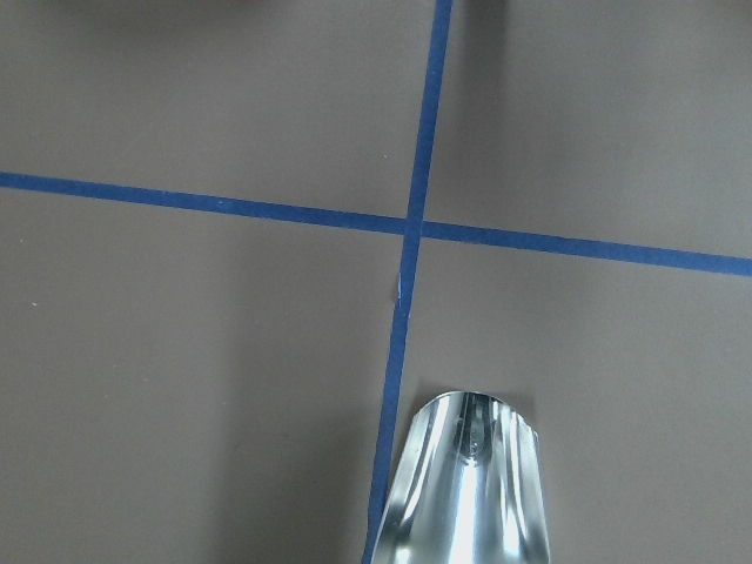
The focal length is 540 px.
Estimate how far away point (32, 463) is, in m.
0.36
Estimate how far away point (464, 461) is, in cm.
31.9
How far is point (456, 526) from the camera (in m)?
0.31
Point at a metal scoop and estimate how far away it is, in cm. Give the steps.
Position in the image: (470, 487)
Edge pixels: (394, 477), (541, 477)
Size in pixels = 541 - 394 = 147 px
Actual size ~ 8.6 cm
Distance from the camera = focal length * actual size / size in pixels = 540 * 8.6 / 147 = 31.6 cm
